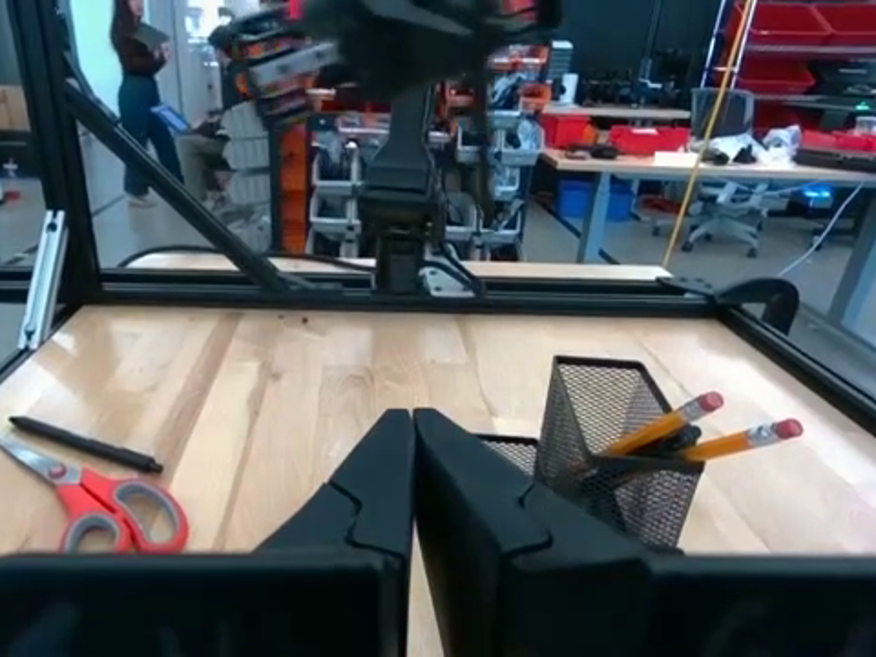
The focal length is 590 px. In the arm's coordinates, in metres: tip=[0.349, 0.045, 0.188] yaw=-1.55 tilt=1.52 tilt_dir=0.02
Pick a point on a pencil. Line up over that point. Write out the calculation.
Pencil: at (650, 429)
Going straight down, the gripper lands: below the picture
Gap right in the picture ~ 0.131 m
Gap up in the picture ~ 0.143 m
Picture right, in the arm's axes = (cos(yaw), sin(yaw)) = (cos(-1.55), sin(-1.55)) = (0.021, -1.000)
Picture up, in the arm's axes = (-sin(yaw), cos(yaw)) = (1.000, 0.021)
Move = gap right * picture right + gap up * picture up = 0.131 * (0.021, -1.000) + 0.143 * (1.000, 0.021) = (0.146, -0.128) m
Target = tip + move = (0.349, 0.045) + (0.146, -0.128) = (0.495, -0.083) m
Length of the move = sqrt(0.146**2 + (-0.128)**2) = 0.194 m
Lined up to begin with (within 0.02 m)? 0.194 >= 0.02, so no
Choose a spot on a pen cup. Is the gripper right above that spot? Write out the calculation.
Pen cup: at (606, 400)
Going straight down, the gripper lands: below the picture
Gap right in the picture ~ 0.138 m
Gap up in the picture ~ 0.205 m
Picture right, in the arm's axes = (cos(yaw), sin(yaw)) = (cos(-1.55), sin(-1.55)) = (0.021, -1.000)
Picture up, in the arm's axes = (-sin(yaw), cos(yaw)) = (1.000, 0.021)
Move = gap right * picture right + gap up * picture up = 0.138 * (0.021, -1.000) + 0.205 * (1.000, 0.021) = (0.208, -0.134) m
Target = tip + move = (0.349, 0.045) + (0.208, -0.134) = (0.557, -0.089) m
Length of the move = sqrt(0.208**2 + (-0.134)**2) = 0.247 m
Lined up (within 0.02 m)? 0.247 >= 0.02, so no
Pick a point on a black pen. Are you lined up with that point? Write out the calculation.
Black pen: at (103, 449)
Going straight down, the gripper lands: below the picture
Gap right in the picture ~ -0.187 m
Gap up in the picture ~ 0.256 m
Picture right, in the arm's axes = (cos(yaw), sin(yaw)) = (cos(-1.55), sin(-1.55)) = (0.021, -1.000)
Picture up, in the arm's axes = (-sin(yaw), cos(yaw)) = (1.000, 0.021)
Move = gap right * picture right + gap up * picture up = -0.187 * (0.021, -1.000) + 0.256 * (1.000, 0.021) = (0.252, 0.192) m
Target = tip + move = (0.349, 0.045) + (0.252, 0.192) = (0.601, 0.237) m
Length of the move = sqrt(0.252**2 + 0.192**2) = 0.317 m
Lined up (within 0.02 m)? 0.317 >= 0.02, so no
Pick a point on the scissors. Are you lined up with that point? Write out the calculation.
Scissors: at (90, 493)
Going straight down, the gripper lands: below the picture
Gap right in the picture ~ -0.176 m
Gap up in the picture ~ 0.206 m
Picture right, in the arm's axes = (cos(yaw), sin(yaw)) = (cos(-1.55), sin(-1.55)) = (0.021, -1.000)
Picture up, in the arm's axes = (-sin(yaw), cos(yaw)) = (1.000, 0.021)
Move = gap right * picture right + gap up * picture up = -0.176 * (0.021, -1.000) + 0.206 * (1.000, 0.021) = (0.202, 0.180) m
Target = tip + move = (0.349, 0.045) + (0.202, 0.180) = (0.551, 0.225) m
Length of the move = sqrt(0.202**2 + 0.180**2) = 0.271 m
Lined up (within 0.02 m)? 0.271 >= 0.02, so no
